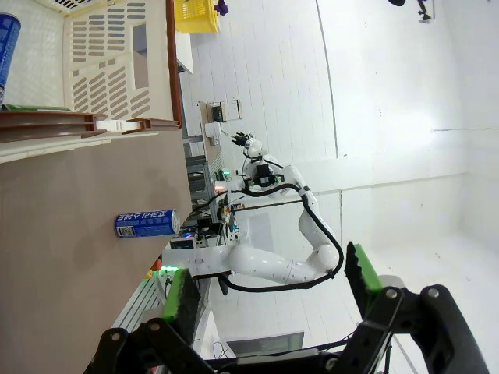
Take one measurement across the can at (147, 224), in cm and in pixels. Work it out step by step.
Physical size: about 4.9 cm
Edges: (146, 212), (148, 236)
Size in pixels = sqrt((148 - 146)^2 + (236 - 212)^2) = 24 px
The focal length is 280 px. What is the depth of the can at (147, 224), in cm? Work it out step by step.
Distance from the camera = focal length * physical size / size in pixels = 280 * 4.9 / 24 = 57.2 cm
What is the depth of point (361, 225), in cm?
458.2
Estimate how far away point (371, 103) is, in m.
3.962
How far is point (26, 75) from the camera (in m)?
0.279
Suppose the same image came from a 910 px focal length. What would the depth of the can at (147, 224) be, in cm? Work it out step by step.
Distance from the camera = focal length * physical size / size in pixels = 910 * 4.9 / 24 = 185.8 cm
